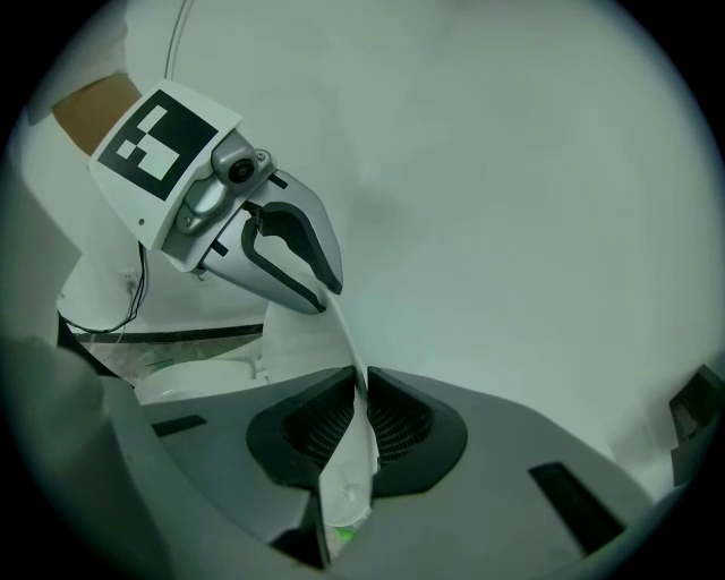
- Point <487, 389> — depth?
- roughly 31.3 centimeters
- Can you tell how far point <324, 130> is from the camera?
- roughly 41.9 centimeters
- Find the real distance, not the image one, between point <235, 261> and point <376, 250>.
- roughly 53.9 centimeters
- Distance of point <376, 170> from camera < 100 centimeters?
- yes
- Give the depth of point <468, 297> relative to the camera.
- roughly 36.4 centimeters
